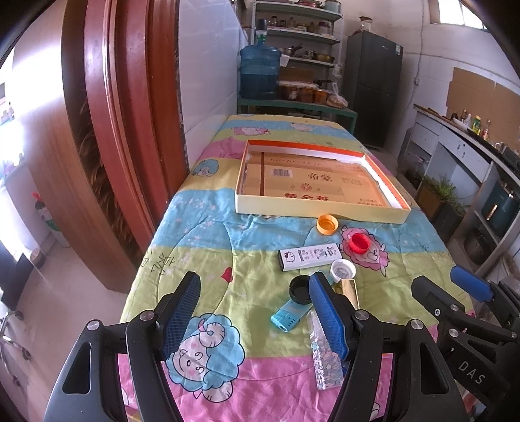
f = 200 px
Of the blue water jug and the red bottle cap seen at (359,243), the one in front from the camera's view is the red bottle cap.
